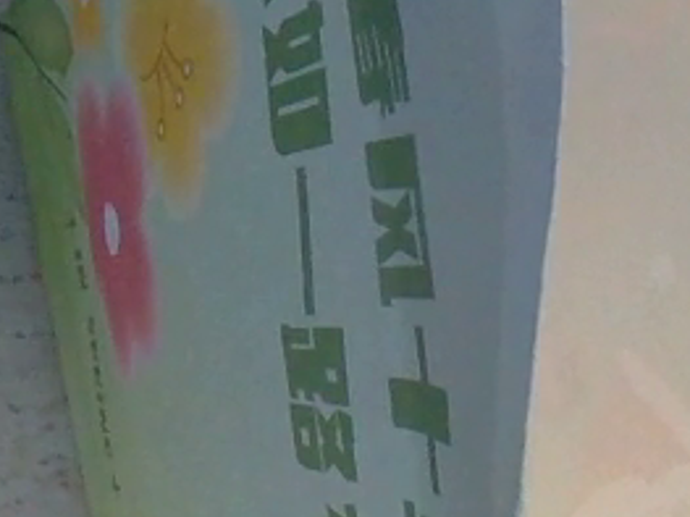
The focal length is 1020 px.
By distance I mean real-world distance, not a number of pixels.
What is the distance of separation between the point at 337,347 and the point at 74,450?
209mm

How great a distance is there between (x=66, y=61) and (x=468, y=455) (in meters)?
0.187

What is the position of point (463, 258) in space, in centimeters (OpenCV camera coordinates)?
(1.1, 0.0, 9.6)

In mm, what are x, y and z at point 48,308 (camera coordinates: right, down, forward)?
(-88, 15, 319)

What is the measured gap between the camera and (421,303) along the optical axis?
0.343ft

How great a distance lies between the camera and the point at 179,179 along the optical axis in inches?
7.19

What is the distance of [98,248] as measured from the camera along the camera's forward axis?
247mm

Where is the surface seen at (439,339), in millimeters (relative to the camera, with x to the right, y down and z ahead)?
(10, 8, 102)

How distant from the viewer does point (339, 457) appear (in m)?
0.129

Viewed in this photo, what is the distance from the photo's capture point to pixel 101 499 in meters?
0.286

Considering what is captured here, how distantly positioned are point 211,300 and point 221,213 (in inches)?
0.65

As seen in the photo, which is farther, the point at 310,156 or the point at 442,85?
the point at 310,156

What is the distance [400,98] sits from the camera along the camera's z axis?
105mm

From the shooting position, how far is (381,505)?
0.118m

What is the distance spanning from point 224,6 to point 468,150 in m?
0.072

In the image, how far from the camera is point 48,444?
12.34 inches

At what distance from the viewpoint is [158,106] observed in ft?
0.622

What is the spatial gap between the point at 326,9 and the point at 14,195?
22.4cm
